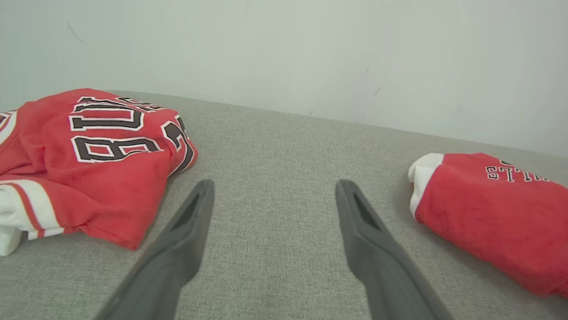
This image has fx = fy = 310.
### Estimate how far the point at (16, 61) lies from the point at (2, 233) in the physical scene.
roughly 21.4 in

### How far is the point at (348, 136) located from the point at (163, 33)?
Approximately 14.7 in.

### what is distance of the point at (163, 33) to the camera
Depth: 20.6 in.

